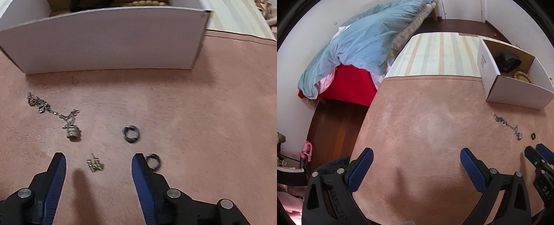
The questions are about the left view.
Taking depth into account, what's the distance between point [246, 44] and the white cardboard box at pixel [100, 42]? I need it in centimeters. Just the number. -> 18.0
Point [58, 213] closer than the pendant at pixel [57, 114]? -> Yes
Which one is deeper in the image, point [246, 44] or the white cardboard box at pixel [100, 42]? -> point [246, 44]
